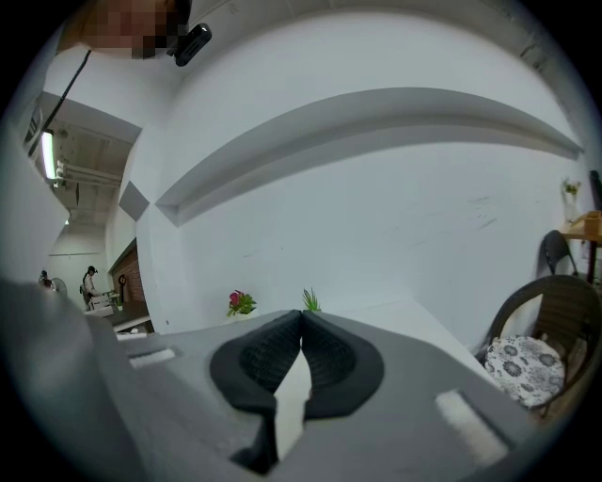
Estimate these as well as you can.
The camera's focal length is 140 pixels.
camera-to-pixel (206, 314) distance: 28.2 in
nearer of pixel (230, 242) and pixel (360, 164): Pixel (360, 164)
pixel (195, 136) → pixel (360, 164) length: 31.4 in
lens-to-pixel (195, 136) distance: 20.3 in
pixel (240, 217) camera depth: 24.6 in
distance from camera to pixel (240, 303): 19.5 in
